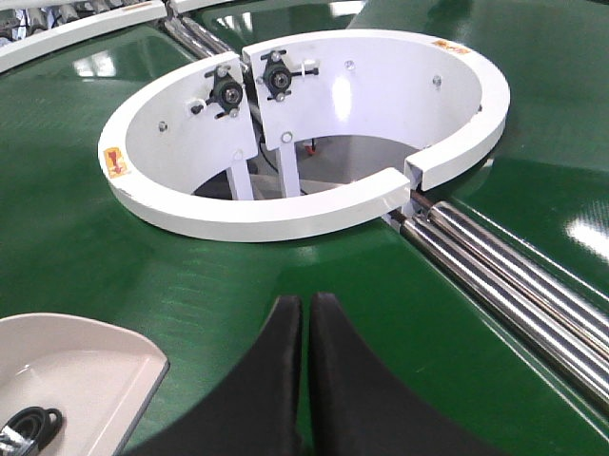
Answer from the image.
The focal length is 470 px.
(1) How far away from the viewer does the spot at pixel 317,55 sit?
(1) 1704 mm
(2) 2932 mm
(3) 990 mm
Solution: 3
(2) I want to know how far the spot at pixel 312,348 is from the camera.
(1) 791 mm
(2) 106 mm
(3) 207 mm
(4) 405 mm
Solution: 2
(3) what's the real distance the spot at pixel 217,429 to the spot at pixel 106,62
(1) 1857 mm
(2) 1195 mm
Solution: 2
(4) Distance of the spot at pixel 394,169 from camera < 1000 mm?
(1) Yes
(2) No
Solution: 1
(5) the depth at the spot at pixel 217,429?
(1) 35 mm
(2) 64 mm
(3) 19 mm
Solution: 2
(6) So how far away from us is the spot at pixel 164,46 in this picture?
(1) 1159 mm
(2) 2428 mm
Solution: 1
